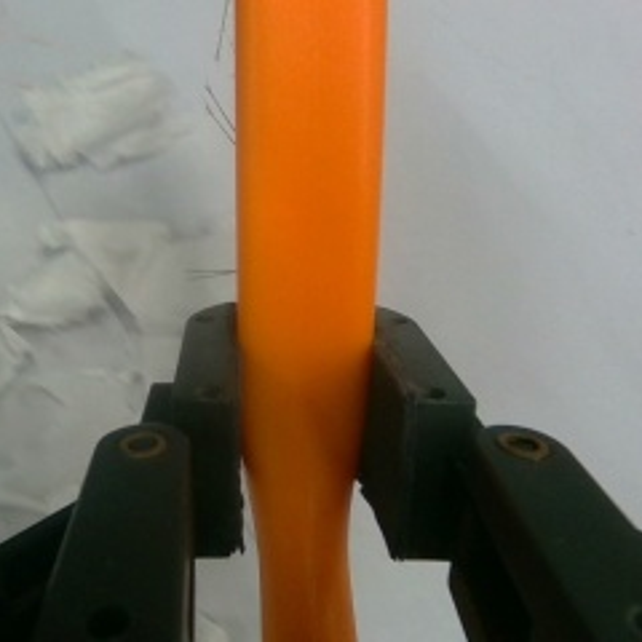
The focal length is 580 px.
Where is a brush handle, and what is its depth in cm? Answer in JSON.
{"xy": [308, 161], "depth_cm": 8.1}
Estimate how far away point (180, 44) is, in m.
0.252
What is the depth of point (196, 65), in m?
0.249
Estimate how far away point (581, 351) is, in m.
0.228
